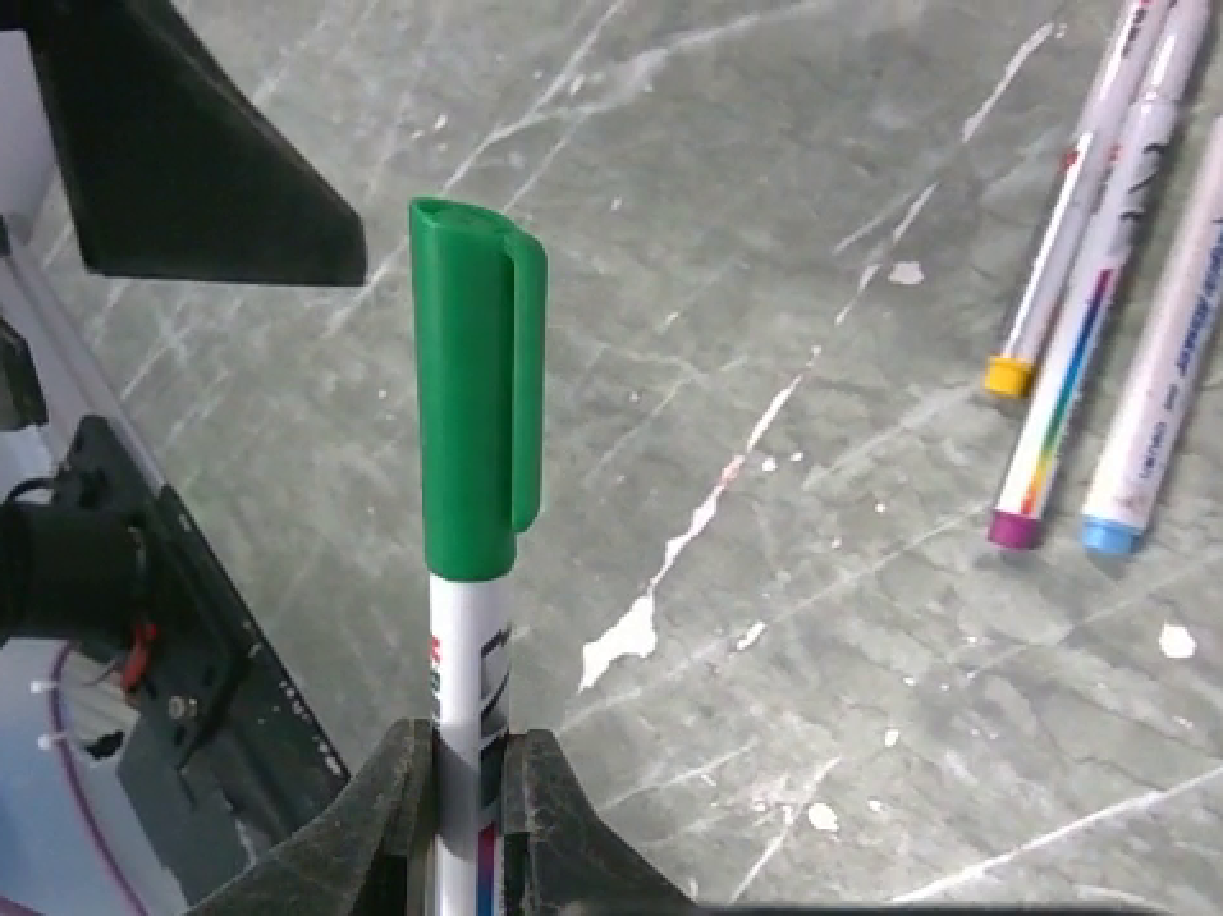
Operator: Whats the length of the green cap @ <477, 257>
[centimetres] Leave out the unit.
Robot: 4.1
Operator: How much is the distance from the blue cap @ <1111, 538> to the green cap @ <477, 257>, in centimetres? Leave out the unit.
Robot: 18.2
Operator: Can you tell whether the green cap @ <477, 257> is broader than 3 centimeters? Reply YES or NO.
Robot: NO
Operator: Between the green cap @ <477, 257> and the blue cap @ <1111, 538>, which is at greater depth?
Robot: blue cap
